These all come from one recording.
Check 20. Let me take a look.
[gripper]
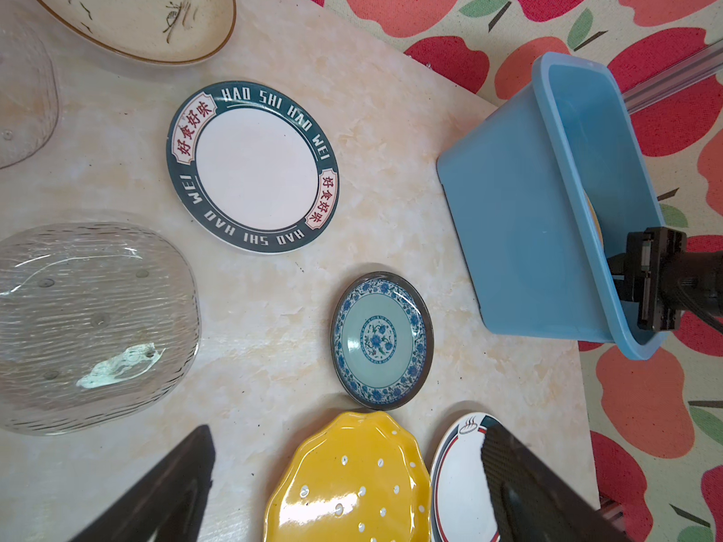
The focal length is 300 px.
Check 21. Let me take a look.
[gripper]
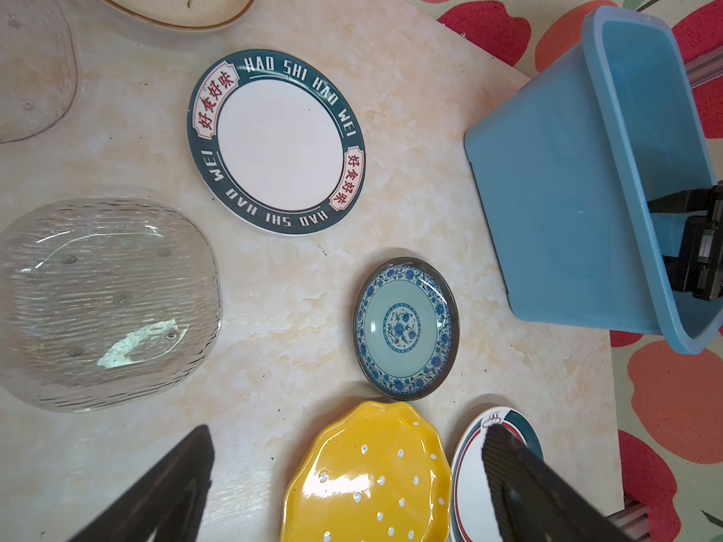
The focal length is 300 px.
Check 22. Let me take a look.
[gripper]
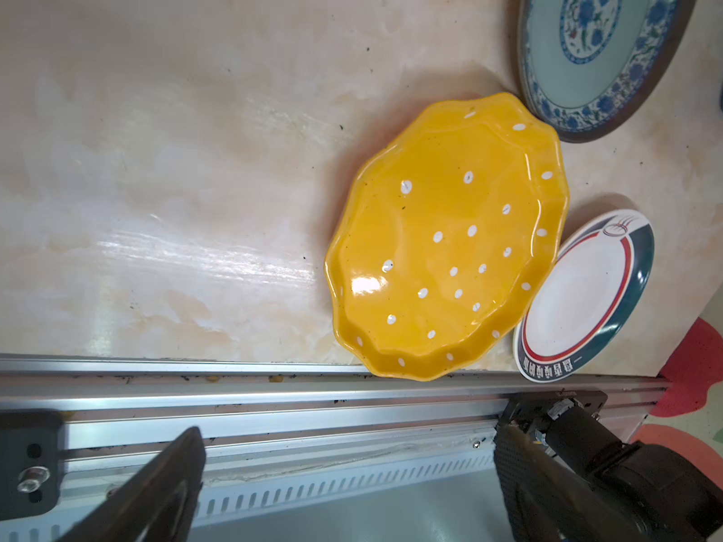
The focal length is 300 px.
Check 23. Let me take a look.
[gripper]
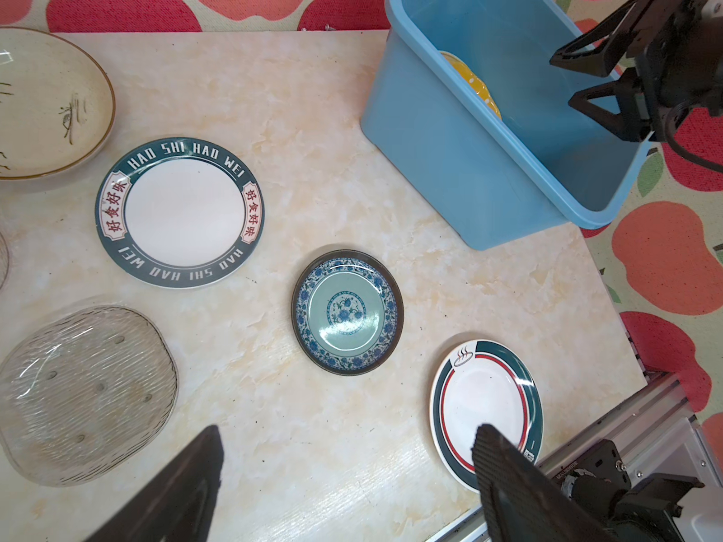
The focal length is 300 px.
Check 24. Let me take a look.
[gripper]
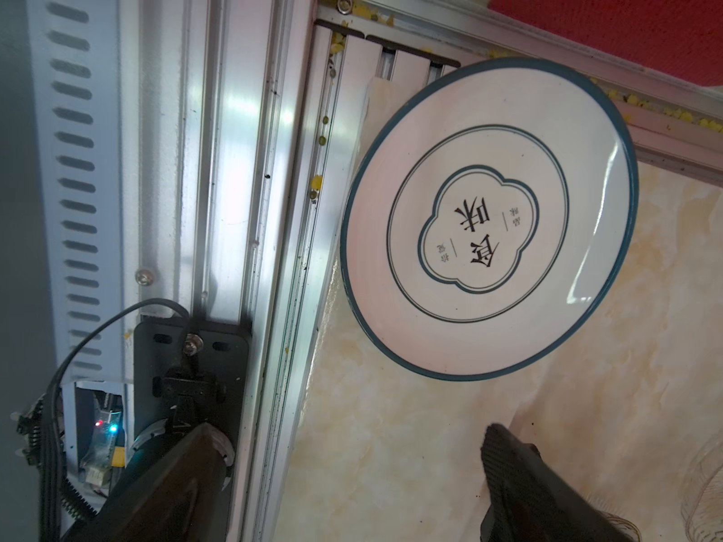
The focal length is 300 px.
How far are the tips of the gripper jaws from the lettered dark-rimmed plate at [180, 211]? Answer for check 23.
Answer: 36.8 cm
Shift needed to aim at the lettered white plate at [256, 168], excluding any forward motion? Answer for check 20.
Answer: 10.0 cm to the left / 2.7 cm up
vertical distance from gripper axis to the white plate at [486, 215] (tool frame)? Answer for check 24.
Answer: 3.0 cm up
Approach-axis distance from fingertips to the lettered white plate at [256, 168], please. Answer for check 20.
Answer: 28.7 cm
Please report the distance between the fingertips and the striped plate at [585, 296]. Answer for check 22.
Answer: 34.2 cm
